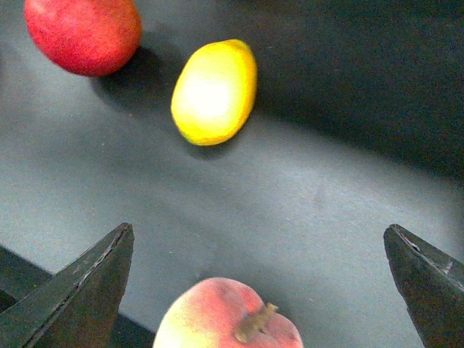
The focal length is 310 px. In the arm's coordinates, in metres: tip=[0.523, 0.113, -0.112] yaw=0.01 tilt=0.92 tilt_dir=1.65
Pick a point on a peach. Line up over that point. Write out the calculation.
Peach: at (226, 318)
Going straight down, the gripper lands at: (257, 266)
Error right in the picture ≈ -0.016 m
Error up in the picture ≈ -0.030 m
Picture right, in the arm's axes = (cos(yaw), sin(yaw)) = (cos(0.01), sin(0.01)) = (1.000, 0.010)
Picture up, in the arm's axes = (-sin(yaw), cos(yaw)) = (-0.010, 1.000)
Move = error right · picture right + error up · picture up = -0.016 · (1.000, 0.010) + (-0.030) · (-0.010, 1.000) = (-0.016, -0.030) m
New position = tip + move = (0.523, 0.113) + (-0.016, -0.030) = (0.507, 0.083) m
Distance to move = √((-0.016)² + (-0.030)²) = 0.034 m
Lined up before moving (within 0.02 m)? 0.034 ≥ 0.02, so no
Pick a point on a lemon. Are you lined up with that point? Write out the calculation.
Lemon: at (213, 93)
Going straight down, the gripper lands at: (257, 266)
Error right in the picture ≈ -0.026 m
Error up in the picture ≈ 0.103 m
Picture right, in the arm's axes = (cos(yaw), sin(yaw)) = (cos(0.01), sin(0.01)) = (1.000, 0.010)
Picture up, in the arm's axes = (-sin(yaw), cos(yaw)) = (-0.010, 1.000)
Move = error right · picture right + error up · picture up = -0.026 · (1.000, 0.010) + 0.103 · (-0.010, 1.000) = (-0.027, 0.103) m
New position = tip + move = (0.523, 0.113) + (-0.027, 0.103) = (0.496, 0.216) m
Distance to move = √((-0.027)² + 0.103²) = 0.106 m
Lined up (within 0.02 m)? 0.106 ≥ 0.02, so no
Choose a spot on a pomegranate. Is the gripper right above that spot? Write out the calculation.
Pomegranate: at (80, 23)
Going straight down, the gripper lands at: (257, 266)
Error right in the picture ≈ -0.117 m
Error up in the picture ≈ 0.152 m
Picture right, in the arm's axes = (cos(yaw), sin(yaw)) = (cos(0.01), sin(0.01)) = (1.000, 0.010)
Picture up, in the arm's axes = (-sin(yaw), cos(yaw)) = (-0.010, 1.000)
Move = error right · picture right + error up · picture up = -0.117 · (1.000, 0.010) + 0.152 · (-0.010, 1.000) = (-0.119, 0.151) m
New position = tip + move = (0.523, 0.113) + (-0.119, 0.151) = (0.404, 0.264) m
Distance to move = √((-0.119)² + 0.151²) = 0.192 m
Lined up (within 0.02 m)? 0.192 ≥ 0.02, so no
